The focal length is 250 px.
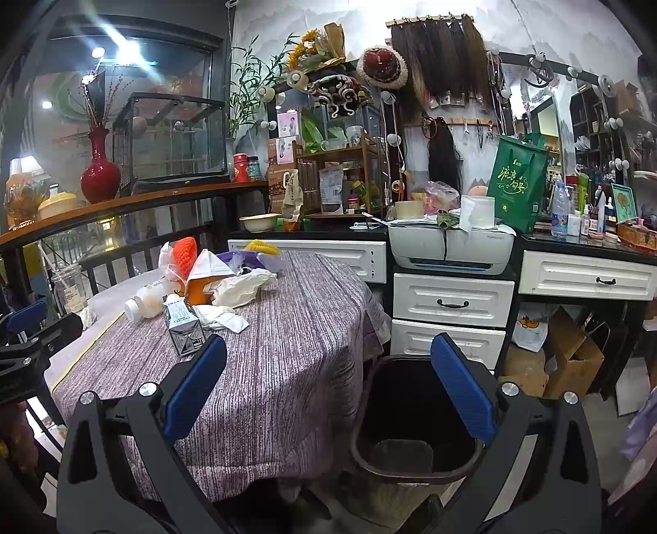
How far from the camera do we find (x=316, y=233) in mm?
953

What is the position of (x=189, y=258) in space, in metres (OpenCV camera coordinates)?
(-0.258, -0.014, 0.415)

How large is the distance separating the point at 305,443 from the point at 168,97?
56.54 inches

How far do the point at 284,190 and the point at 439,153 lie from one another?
0.793 meters

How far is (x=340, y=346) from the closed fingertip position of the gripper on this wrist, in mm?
193

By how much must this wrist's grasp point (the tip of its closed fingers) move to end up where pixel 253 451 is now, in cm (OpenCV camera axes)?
(-8.0, 15.5, 7.2)

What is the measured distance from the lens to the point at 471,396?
0.069 metres

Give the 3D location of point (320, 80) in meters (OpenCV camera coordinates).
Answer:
(-0.041, -0.855, 0.937)

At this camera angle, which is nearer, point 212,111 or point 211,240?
point 212,111

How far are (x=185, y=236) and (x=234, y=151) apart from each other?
27.08 inches

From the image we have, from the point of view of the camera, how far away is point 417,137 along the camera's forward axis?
1.010 meters

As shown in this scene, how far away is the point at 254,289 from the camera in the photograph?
0.438m

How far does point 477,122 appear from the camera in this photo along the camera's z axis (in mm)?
865

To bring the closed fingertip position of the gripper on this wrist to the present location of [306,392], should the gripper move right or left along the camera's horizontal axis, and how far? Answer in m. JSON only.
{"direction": "left", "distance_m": 0.028}

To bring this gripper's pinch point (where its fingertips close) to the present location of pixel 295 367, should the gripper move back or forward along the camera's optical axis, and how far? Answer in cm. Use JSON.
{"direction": "forward", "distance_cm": 13.6}

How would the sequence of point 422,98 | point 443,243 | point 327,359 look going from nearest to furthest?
point 327,359
point 443,243
point 422,98

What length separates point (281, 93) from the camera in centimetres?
122.2

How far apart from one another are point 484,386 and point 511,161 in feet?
2.939

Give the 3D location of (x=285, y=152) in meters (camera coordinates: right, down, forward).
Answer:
(-0.231, -0.587, 1.201)

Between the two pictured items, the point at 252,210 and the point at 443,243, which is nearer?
the point at 443,243

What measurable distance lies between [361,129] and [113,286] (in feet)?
3.505

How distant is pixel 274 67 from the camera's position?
115.4 centimetres

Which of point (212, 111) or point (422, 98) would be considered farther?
point (212, 111)

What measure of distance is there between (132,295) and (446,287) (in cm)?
94.4

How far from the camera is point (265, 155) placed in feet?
4.413

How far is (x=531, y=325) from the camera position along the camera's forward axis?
0.796 meters

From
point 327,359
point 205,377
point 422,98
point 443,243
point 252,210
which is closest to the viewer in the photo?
point 205,377
